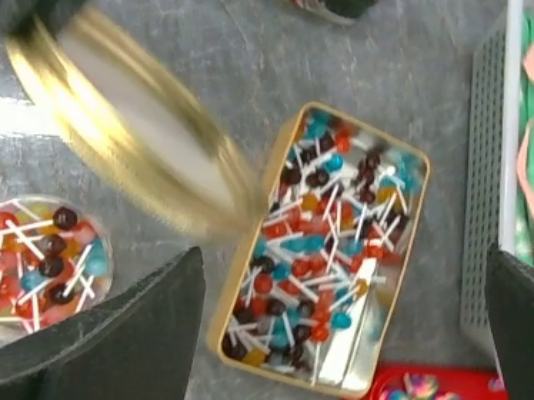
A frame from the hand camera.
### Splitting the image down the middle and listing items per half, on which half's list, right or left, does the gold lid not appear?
right

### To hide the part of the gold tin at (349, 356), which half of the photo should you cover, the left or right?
right

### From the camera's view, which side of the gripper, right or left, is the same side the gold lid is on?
left

